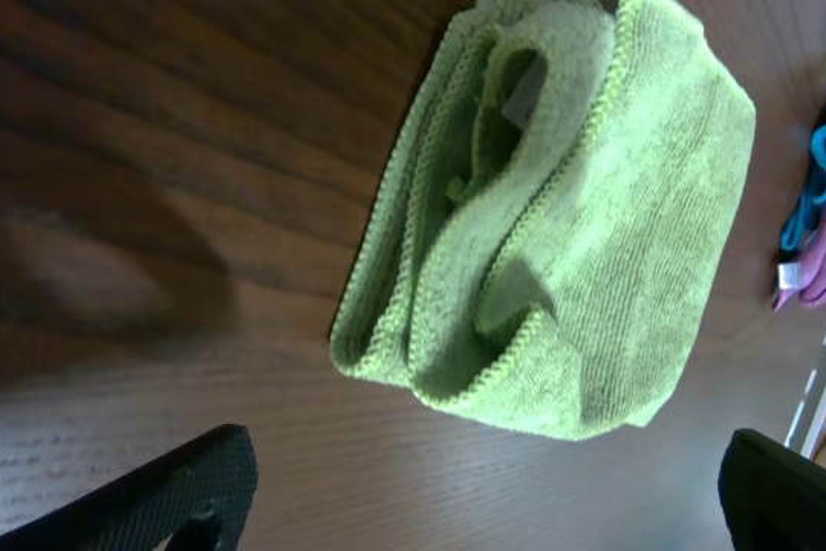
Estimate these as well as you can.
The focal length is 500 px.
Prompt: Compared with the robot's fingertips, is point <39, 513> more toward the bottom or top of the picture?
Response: Point <39, 513> is nearer the bottom of the picture than the robot's fingertips.

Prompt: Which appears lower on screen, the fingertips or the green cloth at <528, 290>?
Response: The fingertips are lower in the photo.

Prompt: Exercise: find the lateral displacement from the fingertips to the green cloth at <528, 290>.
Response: Roughly 1.5 centimetres right.

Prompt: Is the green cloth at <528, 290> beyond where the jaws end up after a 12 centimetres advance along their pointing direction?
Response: nope

